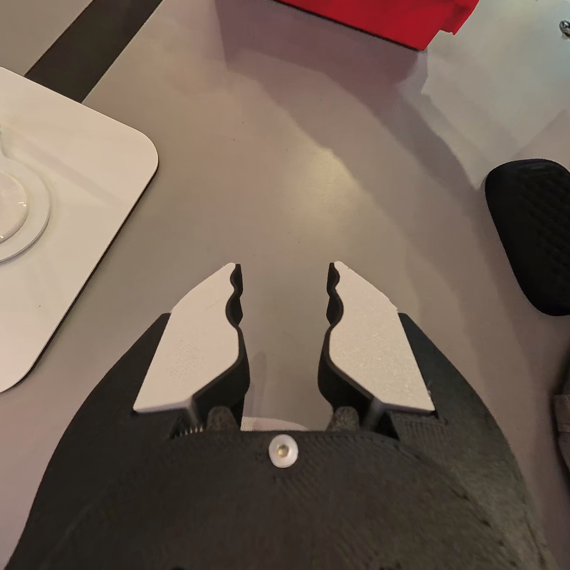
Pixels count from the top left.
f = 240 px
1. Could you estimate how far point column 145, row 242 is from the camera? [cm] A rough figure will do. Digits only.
20
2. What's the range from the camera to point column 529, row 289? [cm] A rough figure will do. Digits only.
26
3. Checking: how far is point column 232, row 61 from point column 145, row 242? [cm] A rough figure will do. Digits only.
21
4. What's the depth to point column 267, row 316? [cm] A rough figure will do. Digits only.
20
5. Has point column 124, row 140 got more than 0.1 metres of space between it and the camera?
yes
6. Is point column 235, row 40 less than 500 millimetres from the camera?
yes
